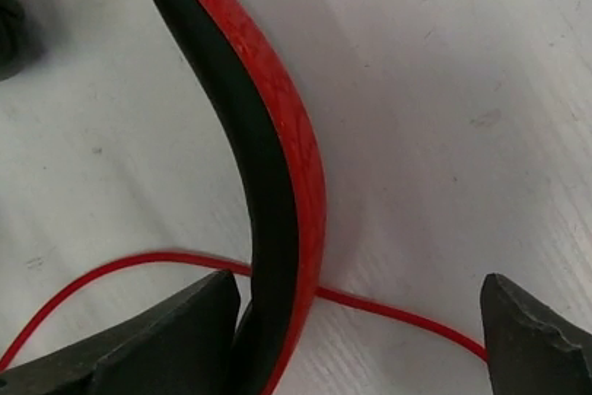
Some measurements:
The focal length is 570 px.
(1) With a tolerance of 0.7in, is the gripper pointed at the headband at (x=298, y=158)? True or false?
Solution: false
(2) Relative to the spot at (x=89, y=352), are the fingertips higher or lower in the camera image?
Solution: higher
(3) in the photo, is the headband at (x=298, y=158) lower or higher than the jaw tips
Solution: higher
